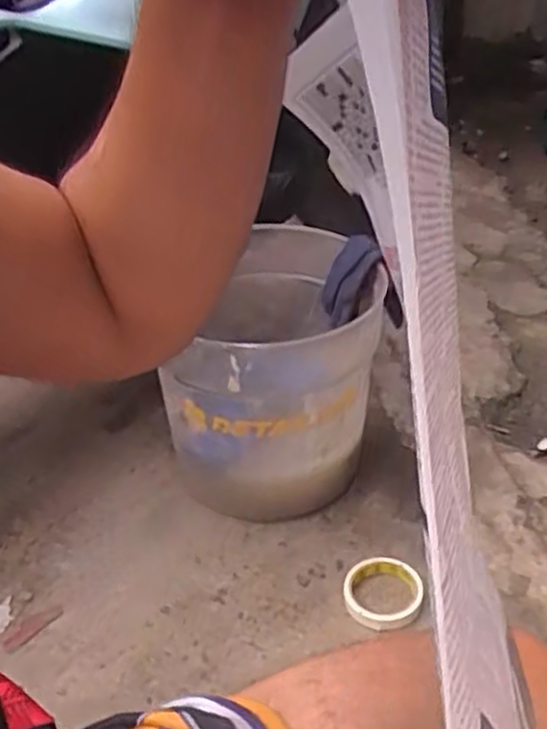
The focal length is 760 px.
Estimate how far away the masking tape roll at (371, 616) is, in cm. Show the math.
Opposite edges: (343, 594), (424, 594)
Actual span ≈ 9.7 cm
Span in the image = 424 - 343 = 81 px
Depth = focal length × actual span / span in the image = 760 × 9.7 / 81 = 91.0 cm
